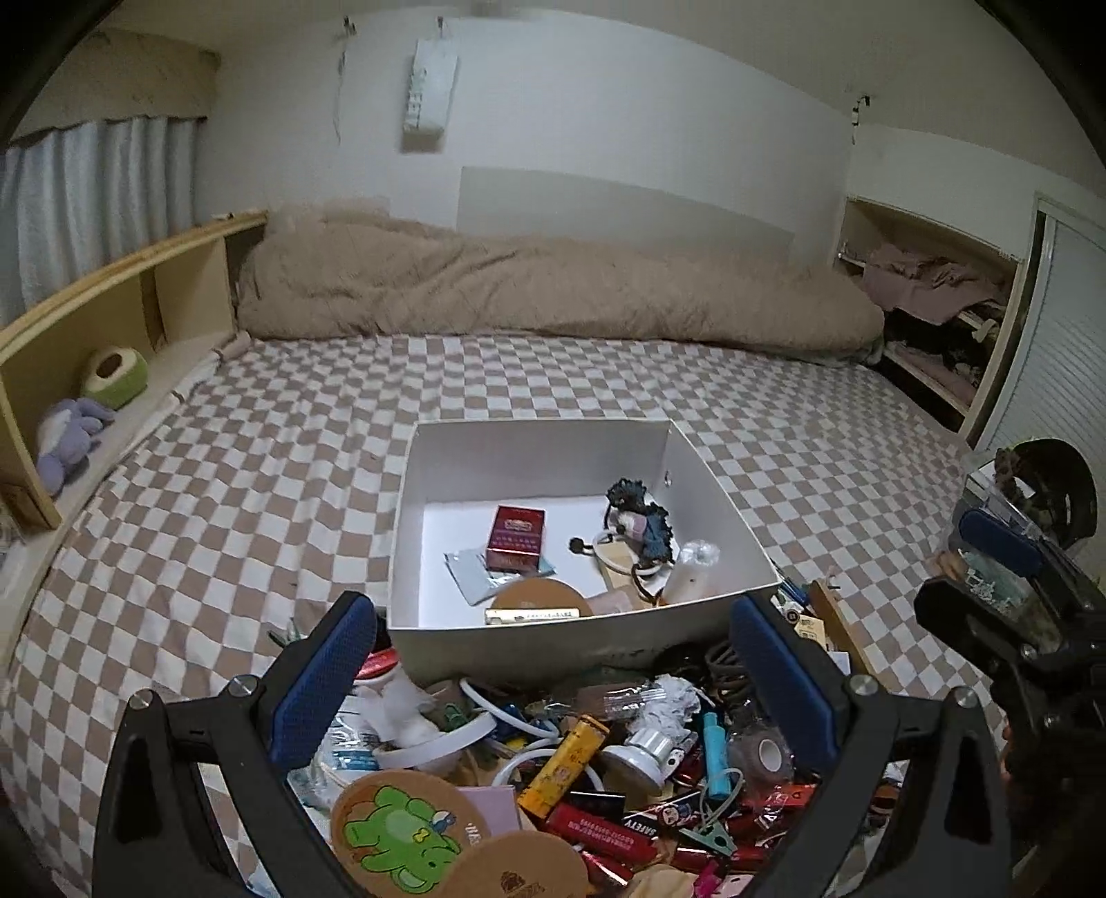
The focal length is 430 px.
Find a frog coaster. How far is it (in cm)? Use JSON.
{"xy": [397, 826], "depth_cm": 17.4}
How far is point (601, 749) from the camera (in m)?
0.24
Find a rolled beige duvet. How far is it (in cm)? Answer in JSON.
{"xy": [553, 291], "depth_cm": 96.1}
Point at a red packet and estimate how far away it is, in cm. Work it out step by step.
Pixel: (514, 537)
Edges: (489, 537), (541, 543)
Apparent span = sqrt((541 - 489)^2 + (543 - 537)^2) = 52 px
True span ≈ 5.5 cm
Depth = focal length * true span / apparent span = 430 * 5.5 / 52 = 45.5 cm
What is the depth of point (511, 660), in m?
0.28
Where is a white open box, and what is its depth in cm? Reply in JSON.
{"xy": [553, 639], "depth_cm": 27.5}
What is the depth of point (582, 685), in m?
0.30
